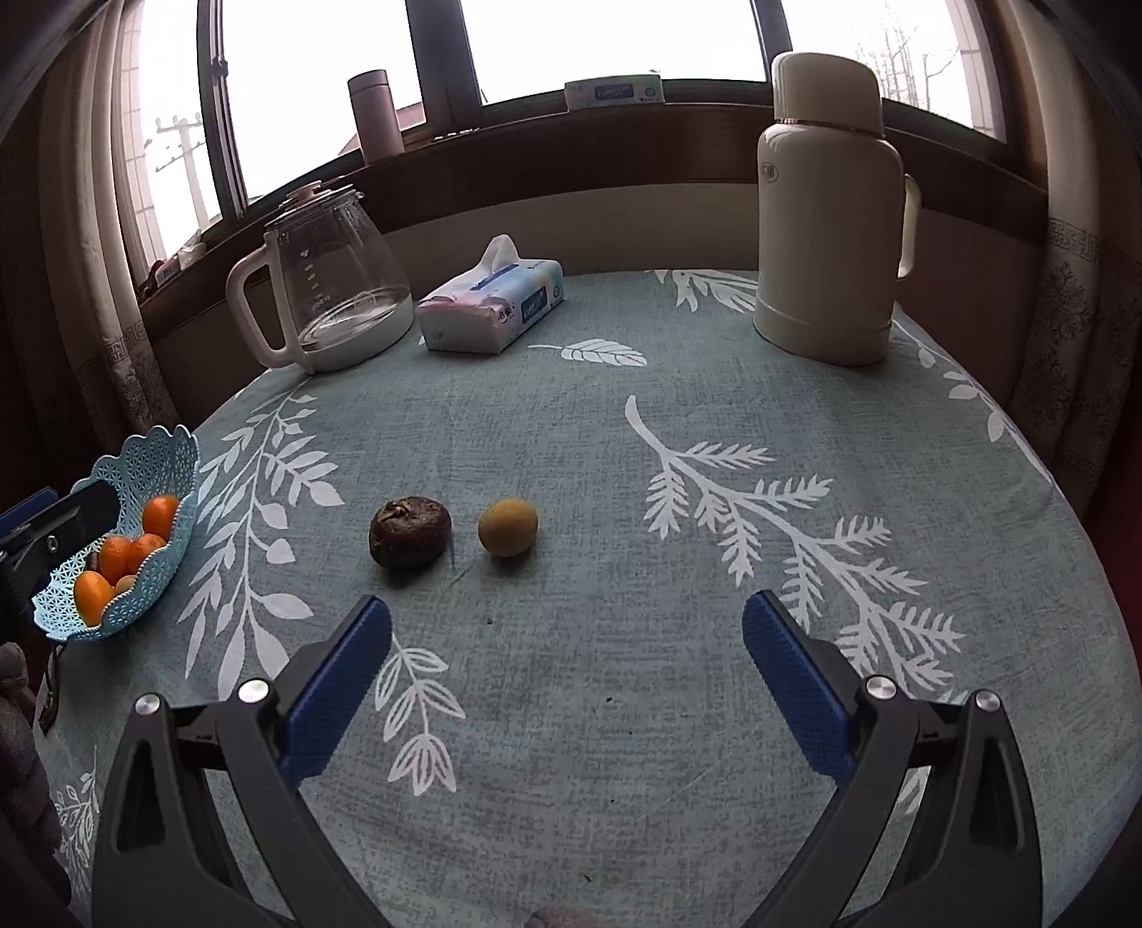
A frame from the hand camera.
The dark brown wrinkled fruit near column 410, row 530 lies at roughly 19.5 centimeters from the camera.
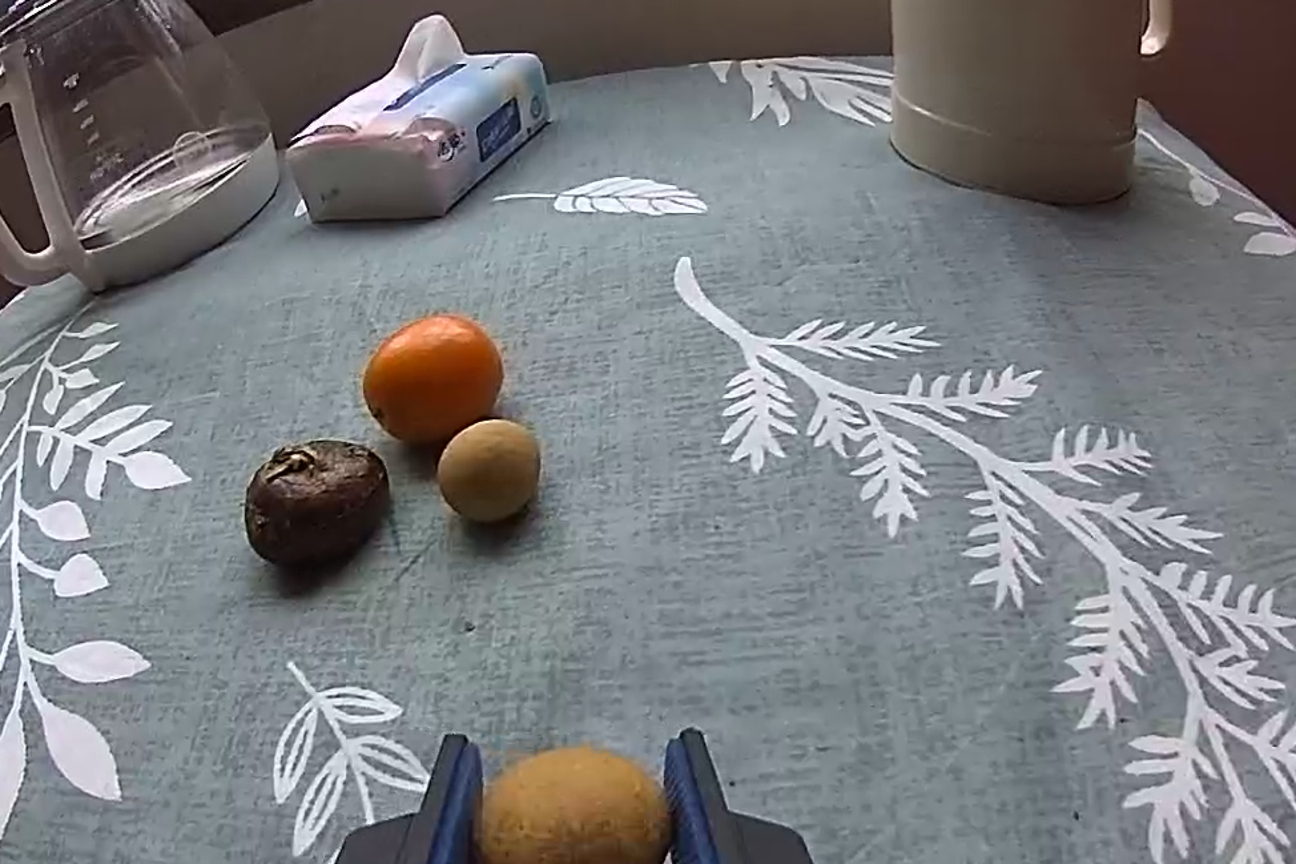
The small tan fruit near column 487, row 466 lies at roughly 20.7 centimeters from the camera.
